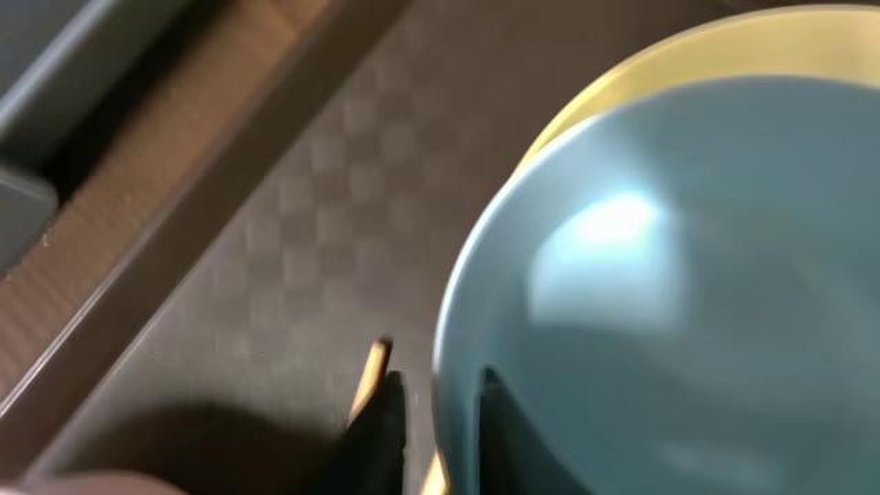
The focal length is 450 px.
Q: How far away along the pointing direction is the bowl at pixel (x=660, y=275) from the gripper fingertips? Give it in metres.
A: About 0.034 metres
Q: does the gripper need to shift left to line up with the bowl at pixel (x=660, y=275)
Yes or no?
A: No
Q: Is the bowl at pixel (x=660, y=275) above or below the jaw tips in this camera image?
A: Above
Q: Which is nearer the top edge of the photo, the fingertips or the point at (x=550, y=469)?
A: The fingertips
